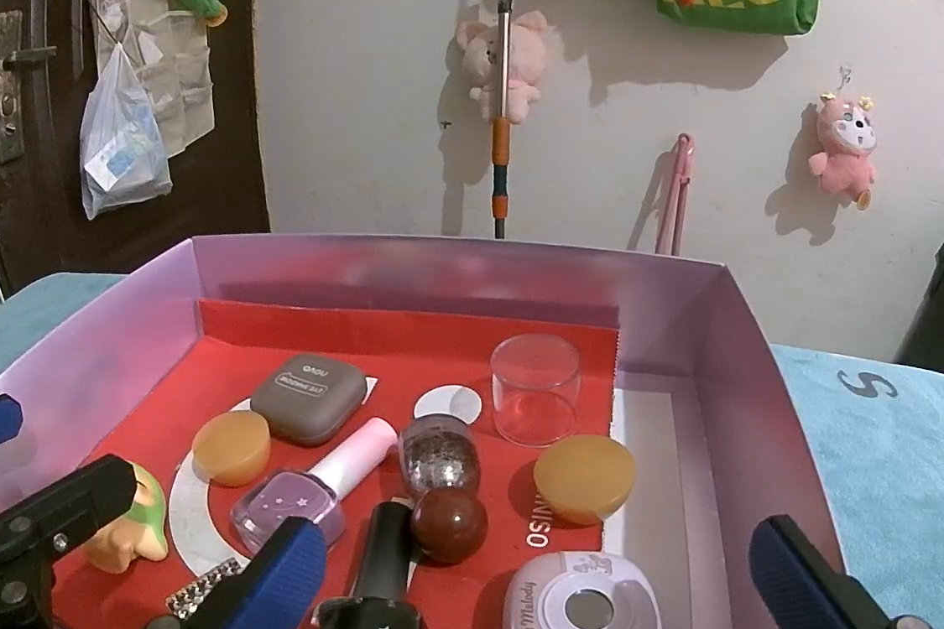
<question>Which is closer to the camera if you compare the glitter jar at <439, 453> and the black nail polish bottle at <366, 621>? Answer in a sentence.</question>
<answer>The black nail polish bottle is closer.</answer>
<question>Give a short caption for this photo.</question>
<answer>Small cosmetics and trinkets in a purple box</answer>
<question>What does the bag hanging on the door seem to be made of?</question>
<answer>It seems to be made of thin, translucent plastic.</answer>
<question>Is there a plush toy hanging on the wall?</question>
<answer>Yes, pink plush toys are hanging on the wall.</answer>
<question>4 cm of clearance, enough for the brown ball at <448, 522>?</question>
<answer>Yep.</answer>
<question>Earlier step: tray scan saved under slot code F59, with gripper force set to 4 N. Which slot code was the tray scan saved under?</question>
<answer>The tray scan was saved under slot code F59.</answer>
